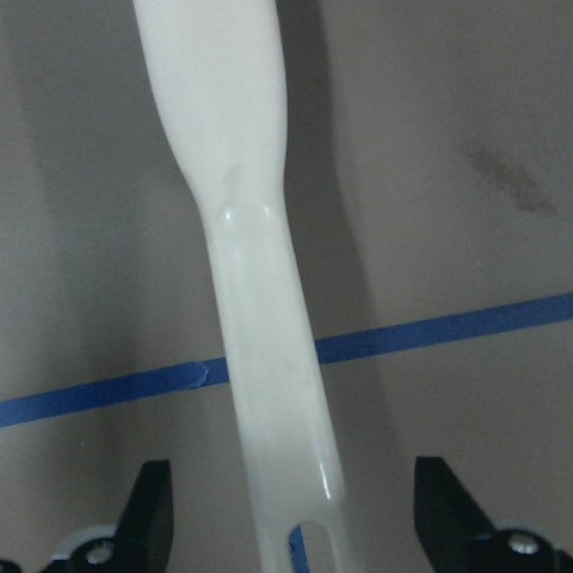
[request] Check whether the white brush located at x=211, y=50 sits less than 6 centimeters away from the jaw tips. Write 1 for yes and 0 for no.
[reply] 0
